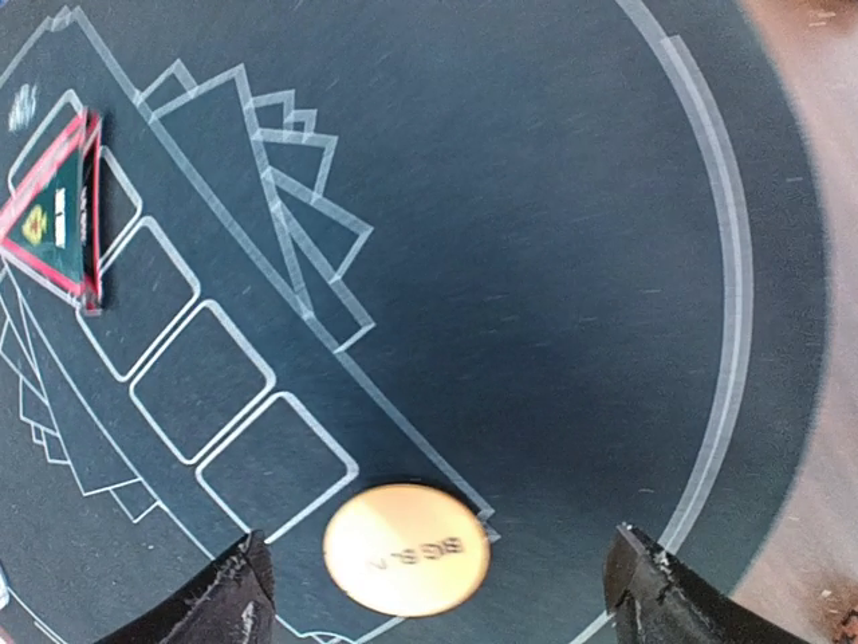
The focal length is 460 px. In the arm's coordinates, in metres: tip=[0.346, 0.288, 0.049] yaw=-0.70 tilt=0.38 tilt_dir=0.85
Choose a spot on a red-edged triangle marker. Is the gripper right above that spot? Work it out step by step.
Red-edged triangle marker: at (54, 216)
Going straight down, the gripper lands at: (441, 504)
Offset right in the picture ≈ -0.133 m
Offset up in the picture ≈ 0.092 m
Picture right, in the arm's axes = (cos(yaw), sin(yaw)) = (cos(-0.70), sin(-0.70)) = (0.765, -0.644)
Picture up, in the arm's axes = (-sin(yaw), cos(yaw)) = (0.644, 0.765)
Move = offset right * picture right + offset up * picture up = -0.133 * (0.765, -0.644) + 0.092 * (0.644, 0.765) = (-0.042, 0.156) m
Target = tip + move = (0.346, 0.288) + (-0.042, 0.156) = (0.304, 0.444) m
Length of the move = sqrt((-0.042)^2 + 0.156^2) = 0.162 m
Lined up (within 0.02 m)? 0.162 >= 0.02, so no
